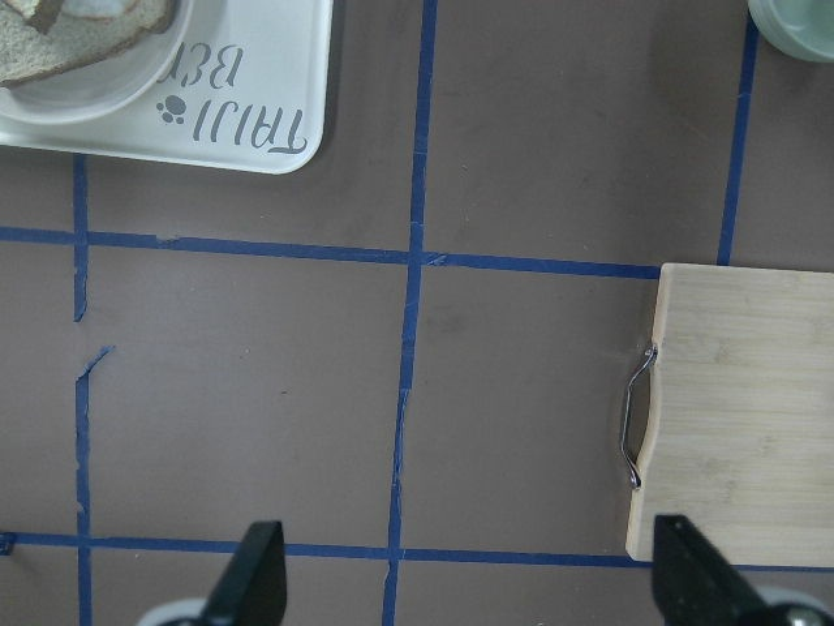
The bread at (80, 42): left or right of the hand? Should be left.
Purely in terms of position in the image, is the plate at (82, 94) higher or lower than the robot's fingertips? The plate at (82, 94) is higher in the image.
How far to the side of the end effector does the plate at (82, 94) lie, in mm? 252 millimetres left, more or less.
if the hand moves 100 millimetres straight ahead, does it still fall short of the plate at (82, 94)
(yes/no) yes
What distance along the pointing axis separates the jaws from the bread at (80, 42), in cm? Close to 27 centimetres.
